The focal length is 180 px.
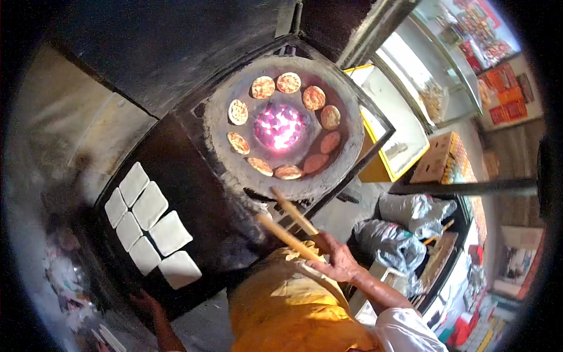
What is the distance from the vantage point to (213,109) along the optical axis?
0.594 metres

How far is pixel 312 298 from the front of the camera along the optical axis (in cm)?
33.3

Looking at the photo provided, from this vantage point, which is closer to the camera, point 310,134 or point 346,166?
point 346,166

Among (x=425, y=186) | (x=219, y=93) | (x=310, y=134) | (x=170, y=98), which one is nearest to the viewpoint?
(x=170, y=98)

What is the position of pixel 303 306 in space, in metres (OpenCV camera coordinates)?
(0.055, 0.268, 0.306)

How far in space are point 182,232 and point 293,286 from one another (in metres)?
0.372

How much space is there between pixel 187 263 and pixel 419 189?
1.423 metres

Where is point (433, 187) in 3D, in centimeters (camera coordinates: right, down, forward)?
(110.0, 6.0, 90.8)

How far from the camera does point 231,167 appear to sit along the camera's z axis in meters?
0.551

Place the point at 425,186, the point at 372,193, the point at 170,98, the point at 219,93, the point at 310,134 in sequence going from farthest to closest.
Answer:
the point at 372,193
the point at 425,186
the point at 310,134
the point at 219,93
the point at 170,98

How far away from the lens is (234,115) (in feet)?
2.145

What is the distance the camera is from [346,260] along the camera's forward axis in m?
0.360

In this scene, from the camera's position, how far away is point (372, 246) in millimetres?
1014

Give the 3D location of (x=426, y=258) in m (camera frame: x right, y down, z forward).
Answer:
(1.015, 0.540, 0.808)

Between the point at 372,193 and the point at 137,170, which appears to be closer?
the point at 137,170

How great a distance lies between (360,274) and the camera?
1.124 feet

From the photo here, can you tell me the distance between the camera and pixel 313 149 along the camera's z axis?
720 millimetres

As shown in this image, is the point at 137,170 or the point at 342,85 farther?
the point at 342,85

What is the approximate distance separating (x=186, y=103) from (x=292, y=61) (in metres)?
0.445

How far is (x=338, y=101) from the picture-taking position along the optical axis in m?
0.646

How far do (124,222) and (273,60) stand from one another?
2.803ft

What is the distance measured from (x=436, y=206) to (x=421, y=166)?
1.451 ft

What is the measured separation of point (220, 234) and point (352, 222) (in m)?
1.109
